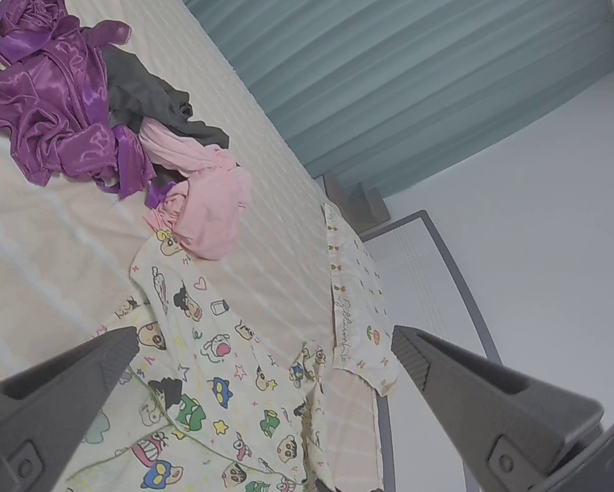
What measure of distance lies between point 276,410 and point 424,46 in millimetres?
1648

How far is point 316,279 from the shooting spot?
0.86 m

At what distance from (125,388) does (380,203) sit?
5.531ft

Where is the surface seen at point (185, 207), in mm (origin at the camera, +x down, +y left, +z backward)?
(-49, 165, -340)

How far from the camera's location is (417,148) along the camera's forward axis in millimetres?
1590

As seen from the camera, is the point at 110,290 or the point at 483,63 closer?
the point at 110,290

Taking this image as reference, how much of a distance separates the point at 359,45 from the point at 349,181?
869 mm

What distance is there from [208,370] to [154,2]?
1023 millimetres

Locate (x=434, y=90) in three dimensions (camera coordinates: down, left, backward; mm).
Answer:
(-844, -756, -1326)

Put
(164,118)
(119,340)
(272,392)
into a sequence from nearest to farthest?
(119,340), (164,118), (272,392)

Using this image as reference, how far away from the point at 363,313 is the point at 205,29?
1.50 metres

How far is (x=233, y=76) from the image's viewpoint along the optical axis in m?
0.95

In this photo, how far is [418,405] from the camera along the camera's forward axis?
90.8cm

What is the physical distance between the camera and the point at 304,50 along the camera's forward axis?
45.97 inches

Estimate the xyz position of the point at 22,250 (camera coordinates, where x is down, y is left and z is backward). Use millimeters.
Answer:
(18, 274, -178)

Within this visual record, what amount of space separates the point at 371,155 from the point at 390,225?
0.45 m

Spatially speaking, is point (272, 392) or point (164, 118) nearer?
point (164, 118)

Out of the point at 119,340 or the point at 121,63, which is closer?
the point at 119,340

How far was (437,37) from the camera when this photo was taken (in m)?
1.12

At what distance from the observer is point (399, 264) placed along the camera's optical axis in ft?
4.51

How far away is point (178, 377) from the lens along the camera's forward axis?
30.6 centimetres

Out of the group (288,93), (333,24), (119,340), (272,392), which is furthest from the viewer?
(288,93)

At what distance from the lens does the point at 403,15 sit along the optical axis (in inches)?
41.26
